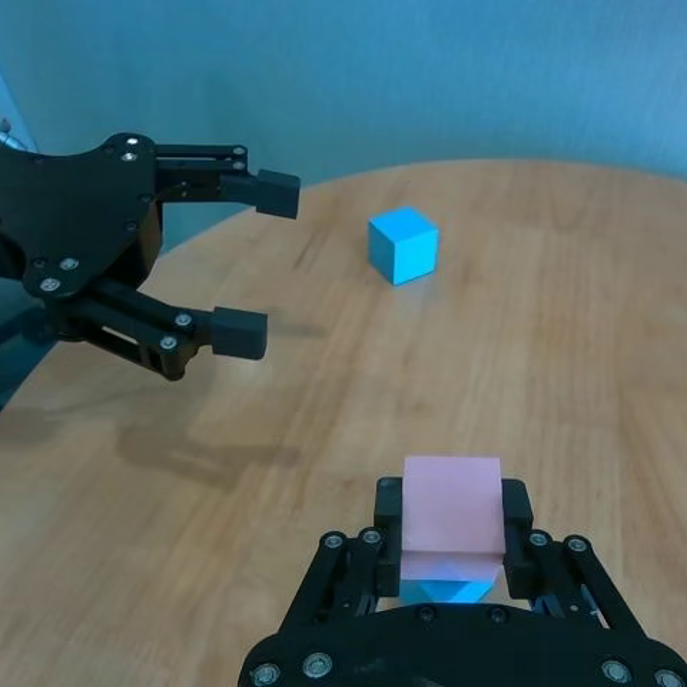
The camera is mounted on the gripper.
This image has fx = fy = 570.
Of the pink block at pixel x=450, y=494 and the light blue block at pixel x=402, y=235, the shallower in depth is the pink block.
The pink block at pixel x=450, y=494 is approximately 29 mm in width.
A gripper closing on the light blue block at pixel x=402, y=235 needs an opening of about 42 mm.
